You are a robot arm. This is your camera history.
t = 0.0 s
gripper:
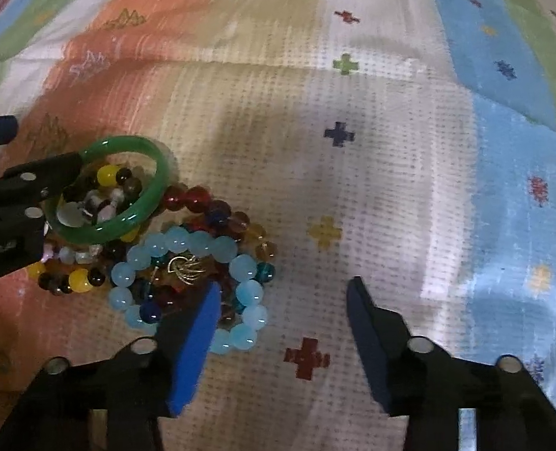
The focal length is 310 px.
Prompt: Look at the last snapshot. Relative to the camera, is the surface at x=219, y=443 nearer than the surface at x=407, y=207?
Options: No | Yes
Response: Yes

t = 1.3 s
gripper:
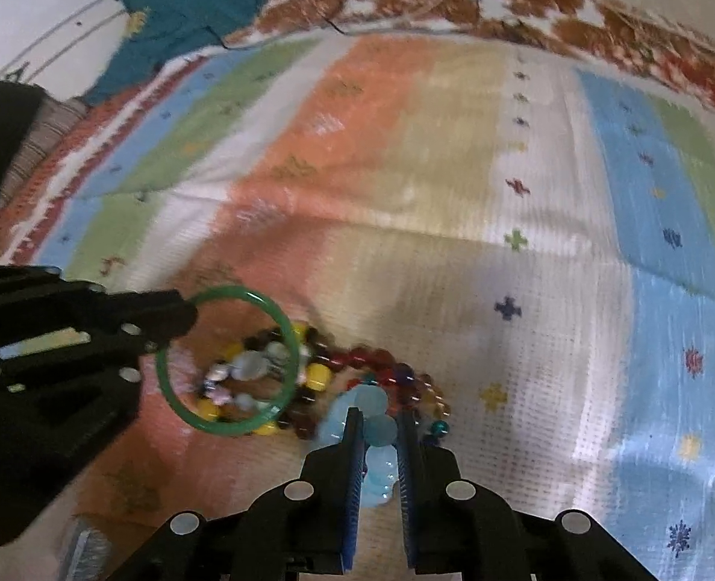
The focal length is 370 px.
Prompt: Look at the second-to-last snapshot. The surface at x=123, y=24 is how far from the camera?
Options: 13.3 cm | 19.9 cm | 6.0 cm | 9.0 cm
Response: 19.9 cm

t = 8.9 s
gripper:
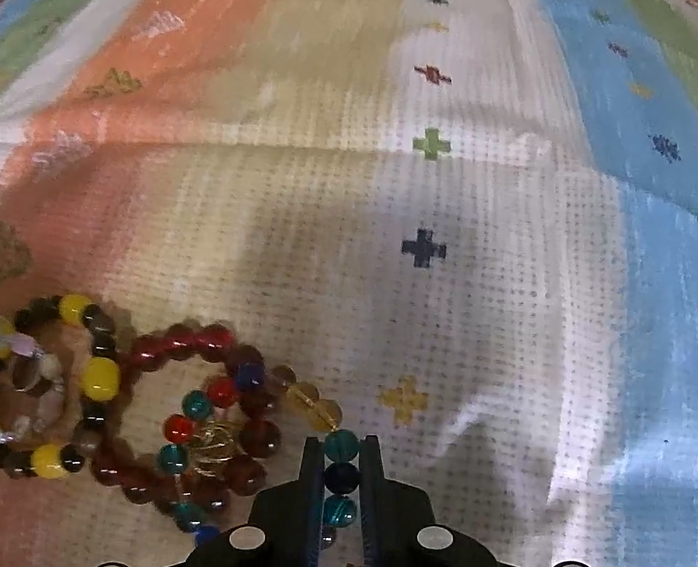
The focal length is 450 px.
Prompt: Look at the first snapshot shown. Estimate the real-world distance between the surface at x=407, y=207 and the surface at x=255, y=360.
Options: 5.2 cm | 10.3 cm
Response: 10.3 cm

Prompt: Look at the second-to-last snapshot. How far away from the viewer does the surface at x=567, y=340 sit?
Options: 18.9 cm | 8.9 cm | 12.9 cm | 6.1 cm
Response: 18.9 cm

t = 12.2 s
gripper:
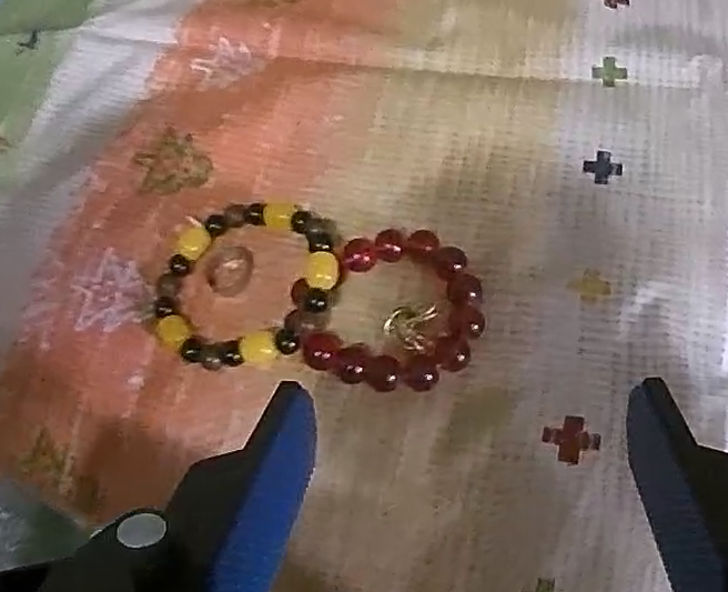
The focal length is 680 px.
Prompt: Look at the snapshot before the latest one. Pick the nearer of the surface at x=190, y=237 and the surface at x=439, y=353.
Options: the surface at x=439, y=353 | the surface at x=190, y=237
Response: the surface at x=439, y=353

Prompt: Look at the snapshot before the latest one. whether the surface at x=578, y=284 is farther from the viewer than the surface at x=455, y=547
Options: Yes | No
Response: Yes

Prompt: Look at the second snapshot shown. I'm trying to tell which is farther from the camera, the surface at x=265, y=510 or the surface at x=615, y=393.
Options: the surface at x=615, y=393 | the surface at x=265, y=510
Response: the surface at x=615, y=393

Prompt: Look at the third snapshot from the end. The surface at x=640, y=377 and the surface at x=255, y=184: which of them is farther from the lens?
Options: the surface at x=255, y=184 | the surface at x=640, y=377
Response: the surface at x=255, y=184

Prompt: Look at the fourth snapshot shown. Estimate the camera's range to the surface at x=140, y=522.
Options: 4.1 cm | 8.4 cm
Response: 8.4 cm

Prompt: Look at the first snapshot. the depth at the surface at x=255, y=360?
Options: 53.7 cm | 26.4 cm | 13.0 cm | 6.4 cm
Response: 13.0 cm

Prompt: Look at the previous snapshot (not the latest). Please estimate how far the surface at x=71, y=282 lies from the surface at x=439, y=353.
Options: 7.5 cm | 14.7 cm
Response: 14.7 cm

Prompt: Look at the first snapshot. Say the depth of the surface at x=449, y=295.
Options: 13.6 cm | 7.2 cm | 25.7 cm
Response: 13.6 cm

